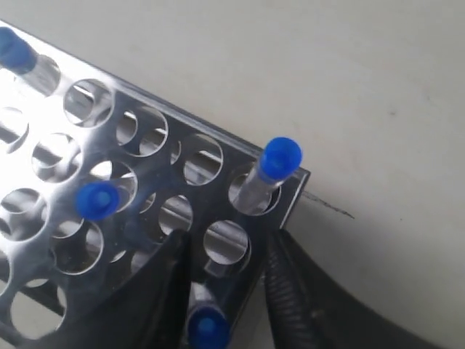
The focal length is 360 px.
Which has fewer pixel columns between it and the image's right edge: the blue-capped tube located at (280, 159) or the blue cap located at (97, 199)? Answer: The blue-capped tube.
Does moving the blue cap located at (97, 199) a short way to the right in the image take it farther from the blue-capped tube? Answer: No.
